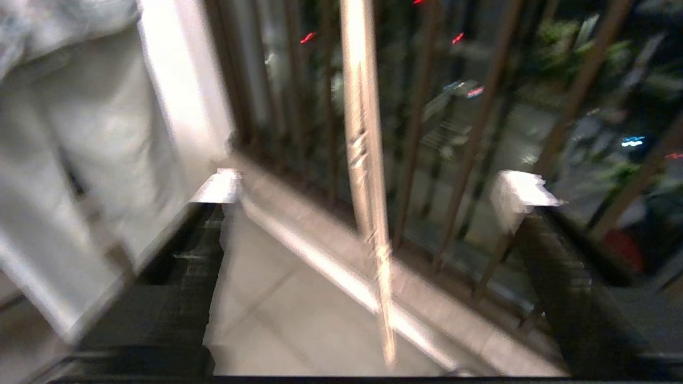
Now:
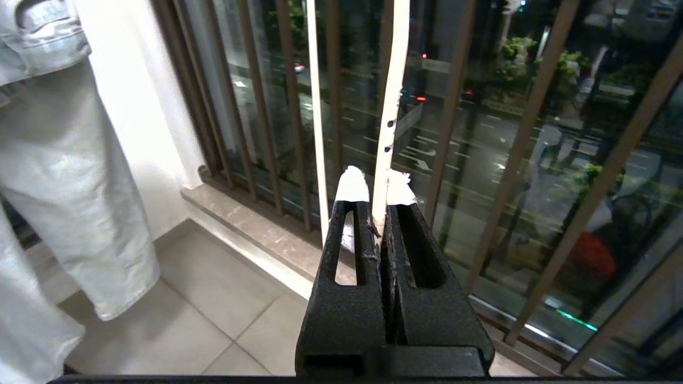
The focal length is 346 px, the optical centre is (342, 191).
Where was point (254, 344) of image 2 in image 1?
[272, 310]
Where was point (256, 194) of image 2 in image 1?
[284, 167]
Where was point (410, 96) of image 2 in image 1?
[442, 78]
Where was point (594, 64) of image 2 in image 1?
[643, 54]
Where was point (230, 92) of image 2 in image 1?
[262, 64]
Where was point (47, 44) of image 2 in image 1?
[101, 7]
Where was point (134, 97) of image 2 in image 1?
[173, 64]
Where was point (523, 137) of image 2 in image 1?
[559, 129]
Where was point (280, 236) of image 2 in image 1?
[305, 208]
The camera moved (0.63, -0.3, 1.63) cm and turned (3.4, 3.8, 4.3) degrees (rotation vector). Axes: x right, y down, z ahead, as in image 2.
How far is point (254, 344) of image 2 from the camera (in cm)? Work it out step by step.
Match in image 1: (272, 310)
Lens distortion: small
With the camera's turn undone = (272, 310) rotated by (-3.4, -3.8, -4.3) degrees = (256, 342)
Parallax in x = 256 − 254 = 2 px, too small to triangulate
Estimated depth ≈ 122.6 cm
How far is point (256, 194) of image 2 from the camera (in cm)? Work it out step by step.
Match in image 1: (284, 167)
Lens distortion: small
With the camera's turn undone = (284, 167) rotated by (-3.4, -3.8, -4.3) degrees = (259, 193)
Parallax in x = 259 − 256 = 3 px, too small to triangulate
Estimated depth ≈ 126.3 cm
